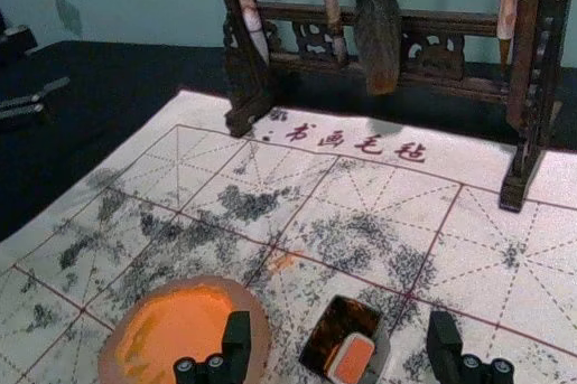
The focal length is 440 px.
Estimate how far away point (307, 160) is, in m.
0.37
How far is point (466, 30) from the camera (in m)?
0.27
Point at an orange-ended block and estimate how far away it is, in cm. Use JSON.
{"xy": [352, 359], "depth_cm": 16.6}
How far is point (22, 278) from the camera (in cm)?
34.0
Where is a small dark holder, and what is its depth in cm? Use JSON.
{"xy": [340, 326], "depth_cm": 20.4}
